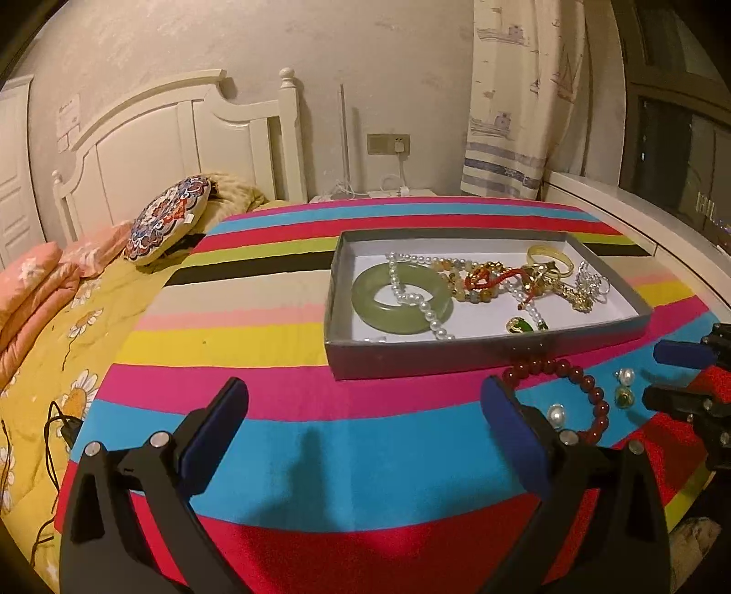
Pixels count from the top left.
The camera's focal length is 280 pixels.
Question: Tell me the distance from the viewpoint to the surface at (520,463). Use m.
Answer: About 0.070 m from the camera.

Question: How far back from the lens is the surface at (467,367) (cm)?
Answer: I'd estimate 17.3 cm.

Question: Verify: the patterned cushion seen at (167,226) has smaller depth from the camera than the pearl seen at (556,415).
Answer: no

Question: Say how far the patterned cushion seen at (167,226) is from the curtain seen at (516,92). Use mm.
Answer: Best guess: 1171 mm.

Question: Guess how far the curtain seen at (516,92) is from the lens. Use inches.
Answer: Roughly 24.7 in.

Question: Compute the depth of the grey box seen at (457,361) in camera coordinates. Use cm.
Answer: The camera is 16.8 cm from the grey box seen at (457,361).

